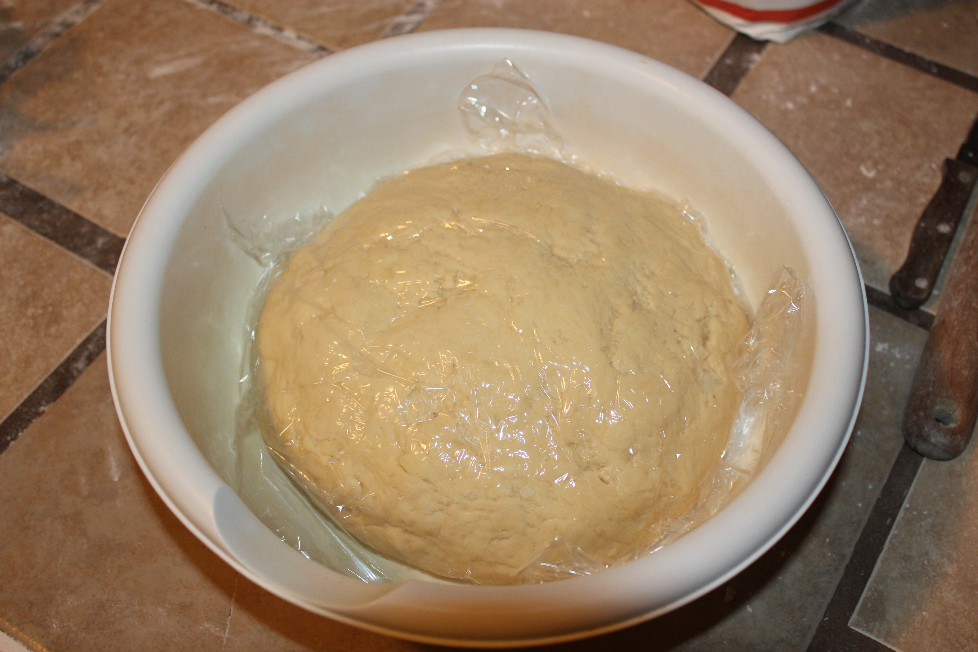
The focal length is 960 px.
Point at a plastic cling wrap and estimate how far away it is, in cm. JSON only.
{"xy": [502, 367], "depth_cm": 37.1}
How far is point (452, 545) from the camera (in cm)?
36.9
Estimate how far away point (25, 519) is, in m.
0.43
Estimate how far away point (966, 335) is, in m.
0.44
